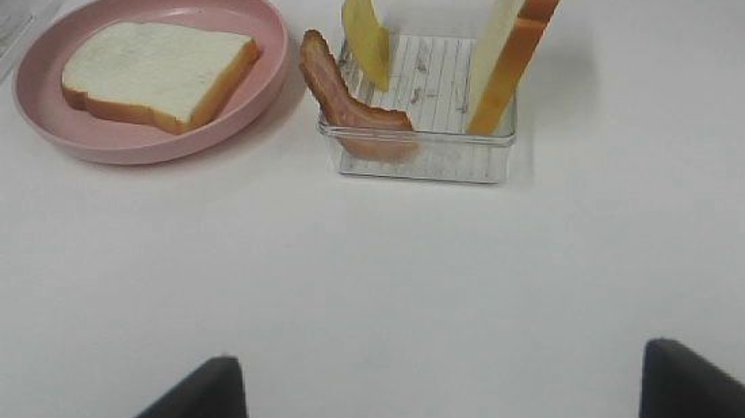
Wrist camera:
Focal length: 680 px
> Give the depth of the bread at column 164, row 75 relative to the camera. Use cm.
51.5 cm from the camera.
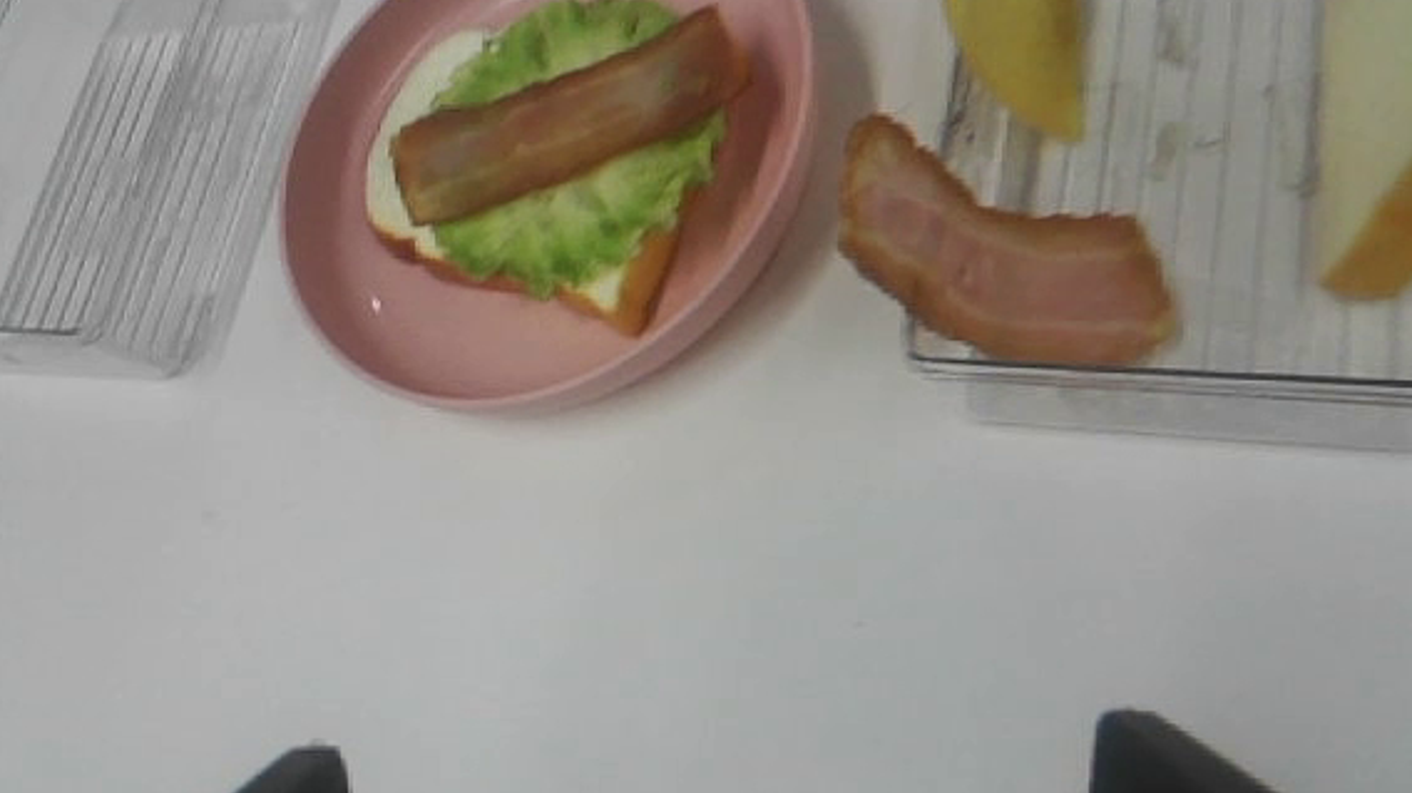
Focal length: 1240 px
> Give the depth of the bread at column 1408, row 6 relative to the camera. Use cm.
29.3 cm from the camera.
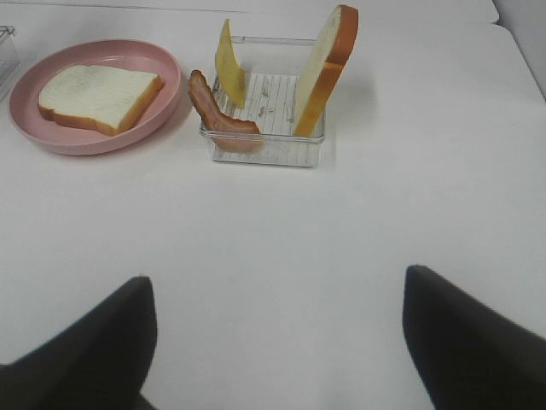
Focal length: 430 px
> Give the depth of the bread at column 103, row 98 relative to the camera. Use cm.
51.5 cm from the camera.
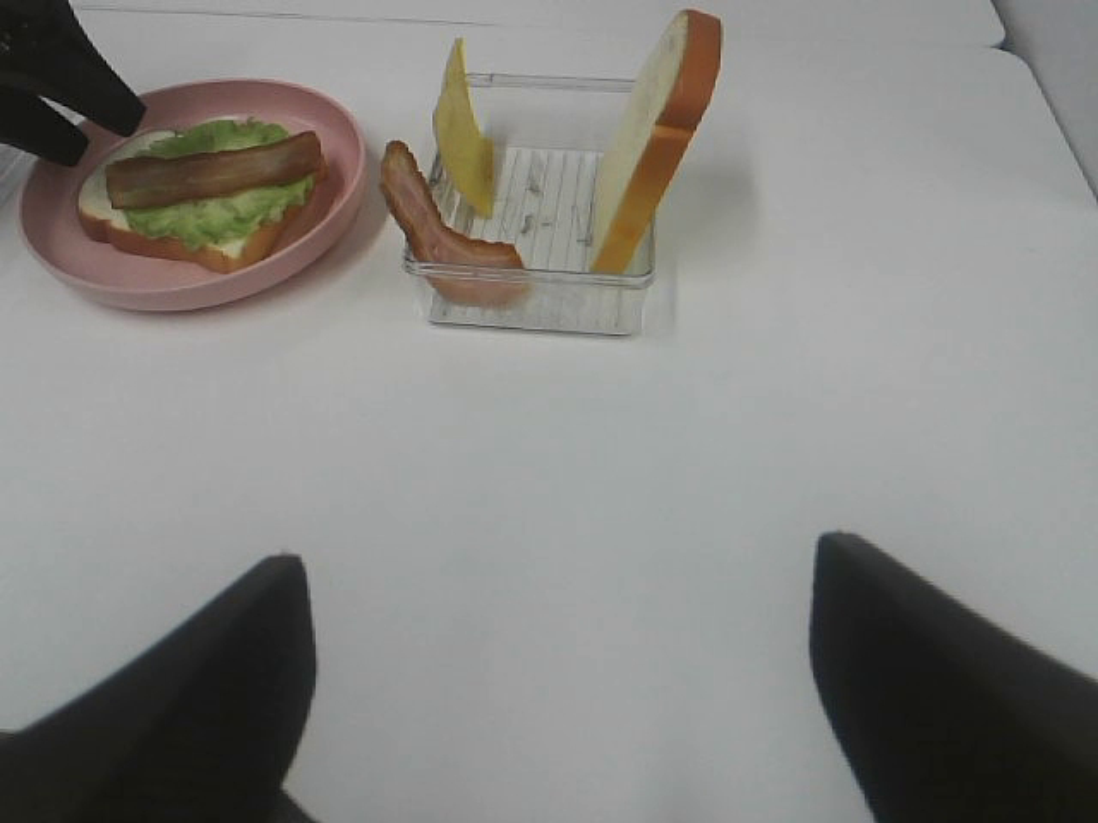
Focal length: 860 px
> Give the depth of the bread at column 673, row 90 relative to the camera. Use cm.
41.7 cm from the camera.
